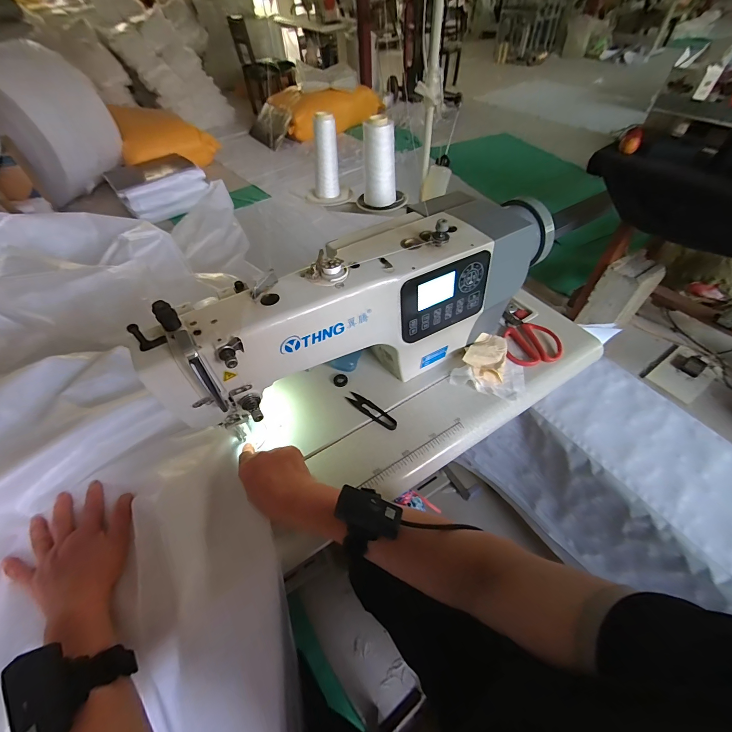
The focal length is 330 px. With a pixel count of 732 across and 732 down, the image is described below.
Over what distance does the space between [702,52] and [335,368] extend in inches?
63.71

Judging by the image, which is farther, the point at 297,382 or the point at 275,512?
the point at 297,382

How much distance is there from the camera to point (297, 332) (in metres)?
0.39

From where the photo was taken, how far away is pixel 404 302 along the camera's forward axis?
1.445 feet

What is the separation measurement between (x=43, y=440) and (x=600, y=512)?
3.393 feet

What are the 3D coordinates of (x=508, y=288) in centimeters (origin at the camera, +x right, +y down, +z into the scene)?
(23.4, -12.7, 54.4)

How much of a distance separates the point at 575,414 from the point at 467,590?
0.58 meters

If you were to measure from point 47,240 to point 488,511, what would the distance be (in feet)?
7.13

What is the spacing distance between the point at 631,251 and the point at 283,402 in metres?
1.66

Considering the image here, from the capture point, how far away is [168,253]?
4.602ft

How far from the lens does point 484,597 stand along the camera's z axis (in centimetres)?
32.5

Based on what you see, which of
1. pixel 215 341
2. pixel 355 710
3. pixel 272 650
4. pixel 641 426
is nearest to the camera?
pixel 215 341

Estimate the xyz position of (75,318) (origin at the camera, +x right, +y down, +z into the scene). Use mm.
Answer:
(-860, -141, 982)

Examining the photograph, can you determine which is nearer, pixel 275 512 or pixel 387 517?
pixel 387 517

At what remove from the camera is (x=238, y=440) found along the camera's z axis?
522mm

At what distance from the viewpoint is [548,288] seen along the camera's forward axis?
5.976ft

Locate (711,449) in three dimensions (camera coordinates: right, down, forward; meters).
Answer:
(0.705, 0.170, 0.677)

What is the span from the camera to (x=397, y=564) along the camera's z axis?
1.193 ft

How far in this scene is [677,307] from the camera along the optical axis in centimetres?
153.8

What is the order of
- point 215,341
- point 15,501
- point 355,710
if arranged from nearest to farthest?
point 215,341
point 15,501
point 355,710

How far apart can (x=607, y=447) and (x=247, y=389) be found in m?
0.74

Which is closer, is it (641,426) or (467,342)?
(467,342)

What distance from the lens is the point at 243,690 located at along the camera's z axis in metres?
0.37
